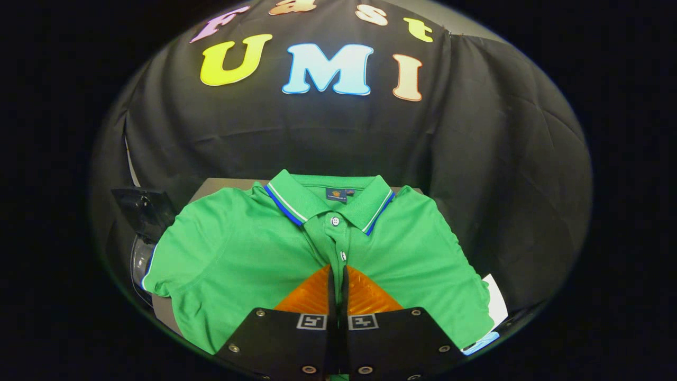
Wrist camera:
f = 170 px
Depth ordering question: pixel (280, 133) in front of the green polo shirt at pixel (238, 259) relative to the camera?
no
